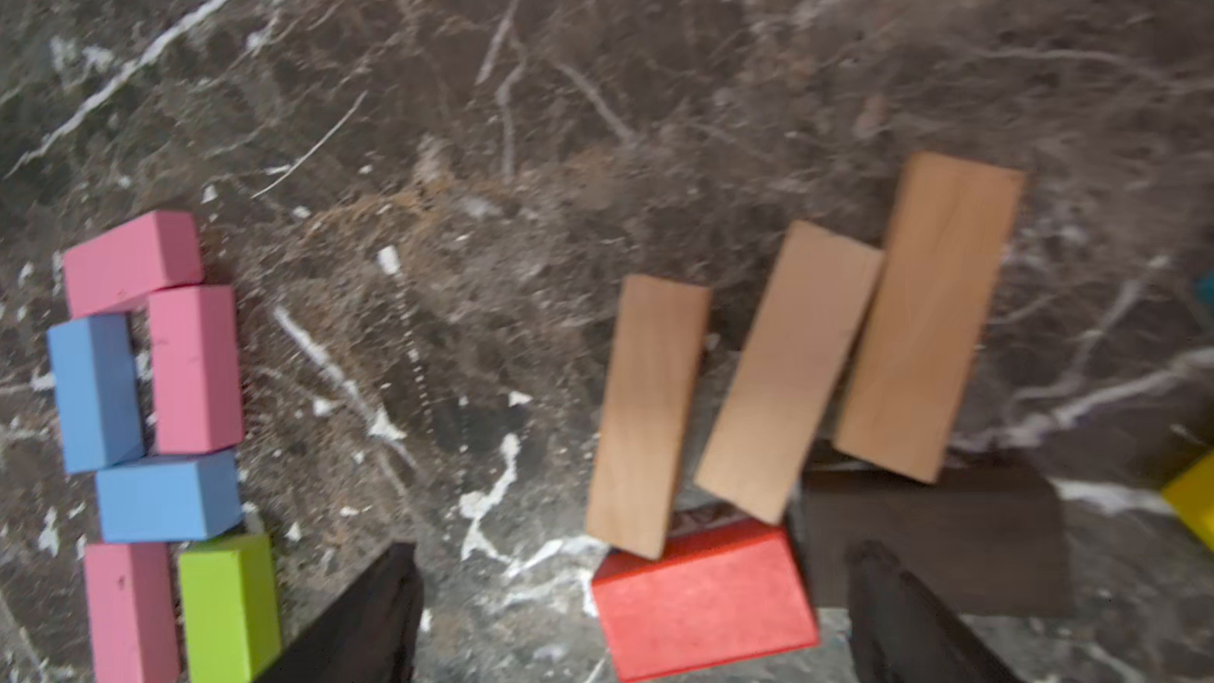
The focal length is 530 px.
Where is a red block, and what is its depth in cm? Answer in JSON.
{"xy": [700, 607], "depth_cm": 14.8}
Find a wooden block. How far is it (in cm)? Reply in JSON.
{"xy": [648, 412], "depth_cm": 15.3}
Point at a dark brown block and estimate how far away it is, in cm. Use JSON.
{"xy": [965, 544], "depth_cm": 12.9}
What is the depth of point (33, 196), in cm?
25.7
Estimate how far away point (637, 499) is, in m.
0.154
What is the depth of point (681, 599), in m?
0.150
